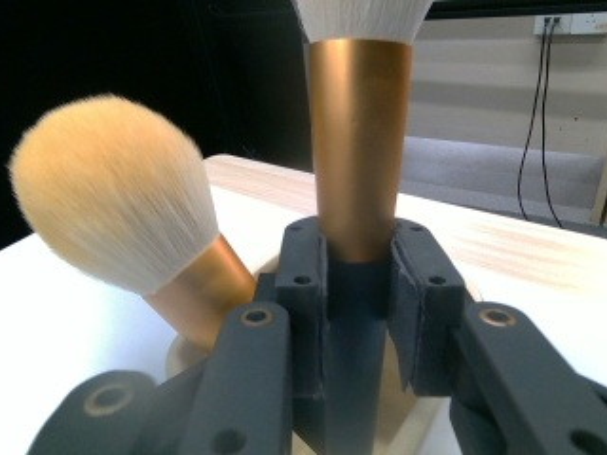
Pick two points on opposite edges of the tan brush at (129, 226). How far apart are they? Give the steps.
True size ≈ 4.3 cm
Edges: (90, 274), (194, 148)
Size in the image = √((194 - 90)² + (274 - 148)²) = 163 px
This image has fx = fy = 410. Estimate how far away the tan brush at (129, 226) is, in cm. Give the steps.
Distance = focal length · true size / size in the image = 410 · 4.3 / 163 = 10.8 cm
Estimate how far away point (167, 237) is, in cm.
10.8
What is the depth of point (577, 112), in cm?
116.7
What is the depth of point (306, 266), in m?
0.081
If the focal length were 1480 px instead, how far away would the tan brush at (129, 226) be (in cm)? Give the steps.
Distance = focal length · true size / size in the image = 1480 · 4.3 / 163 = 39.0 cm
